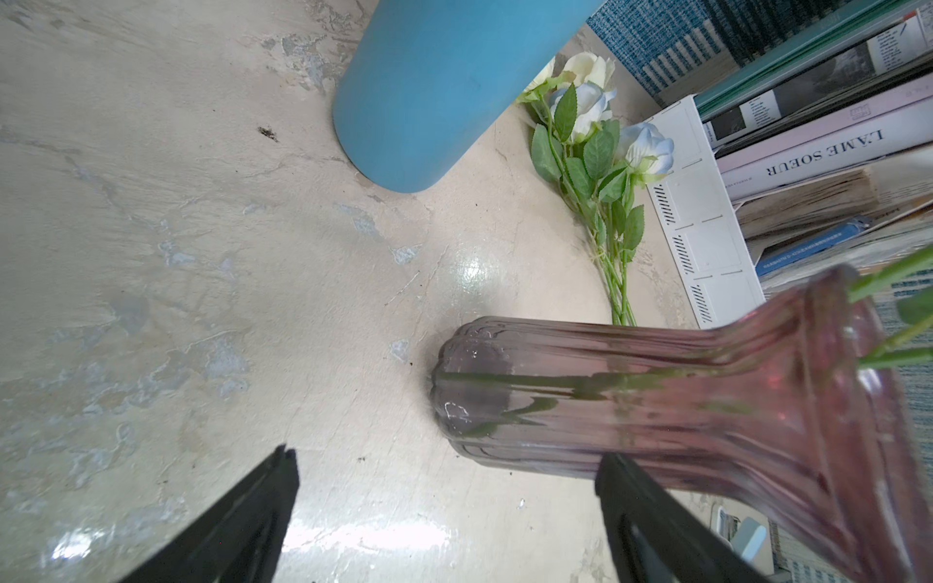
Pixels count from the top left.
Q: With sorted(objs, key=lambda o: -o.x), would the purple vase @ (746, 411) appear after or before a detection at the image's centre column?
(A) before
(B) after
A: (A)
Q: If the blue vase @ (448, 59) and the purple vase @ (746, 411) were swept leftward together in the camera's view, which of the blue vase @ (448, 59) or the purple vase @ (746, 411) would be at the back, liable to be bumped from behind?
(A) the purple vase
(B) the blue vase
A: (A)
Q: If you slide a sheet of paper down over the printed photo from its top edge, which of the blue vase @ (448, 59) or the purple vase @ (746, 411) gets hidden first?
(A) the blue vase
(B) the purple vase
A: (A)
